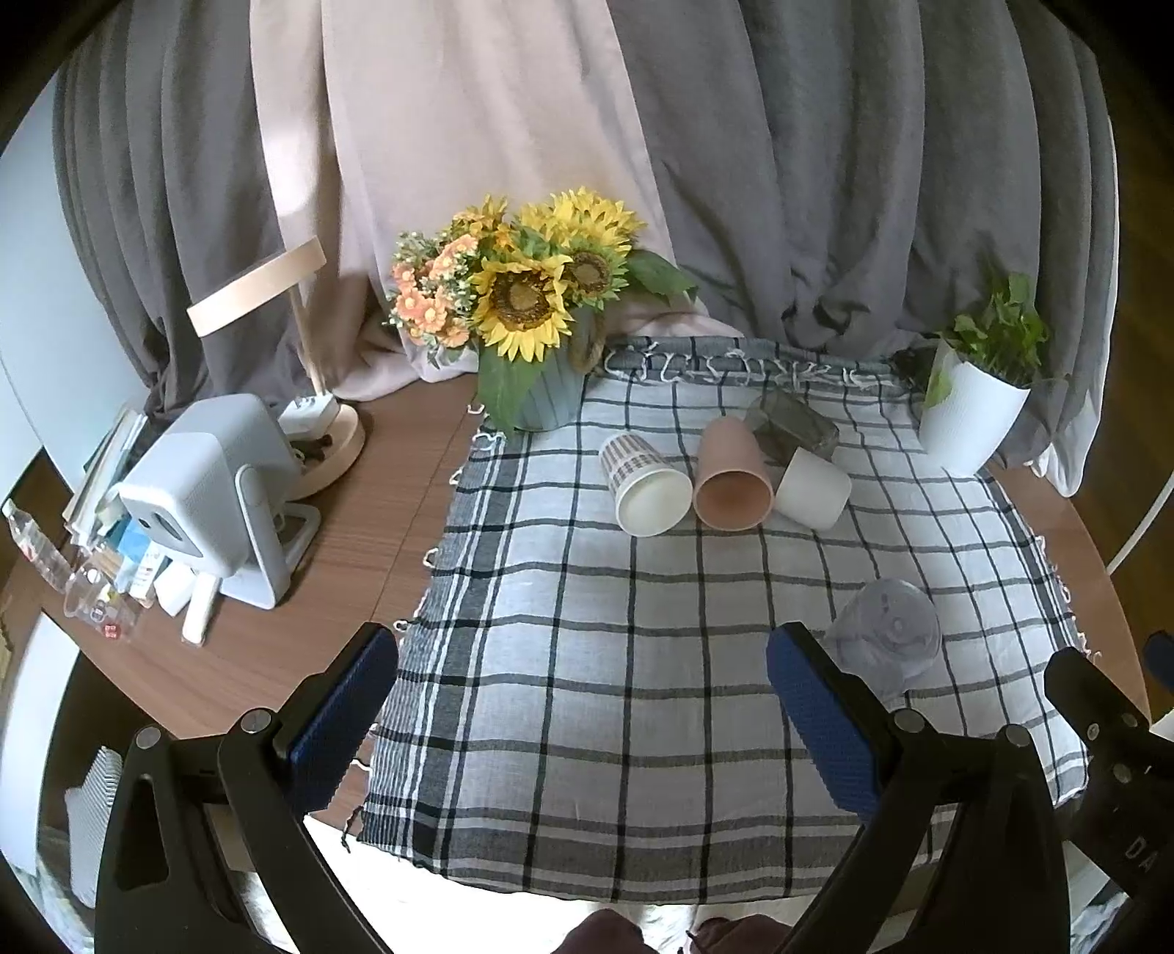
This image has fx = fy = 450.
<question>which of the checked cloth and the white cup at [654, 494] does the camera see from farther away
Reply in plain English.</question>
<answer>The white cup, it's more distant.</answer>
<question>Estimate the white cup at [654, 494]'s real width, not how big it looks in the image. Reply in plain English.</question>
<answer>Something like 6.3 centimetres.</answer>
<question>depth from camera for the white plant pot
Reply in plain English.</question>
<answer>It's roughly 40.5 centimetres from the lens.</answer>
<question>The white cup at [654, 494]: how long? Reply in plain English.</question>
<answer>9.6 centimetres.</answer>
<question>Quick check: how far is the white cup at [654, 494] from the pink cup at [735, 494]? Reply in plain English.</question>
<answer>Straight line: 8.8 centimetres.</answer>
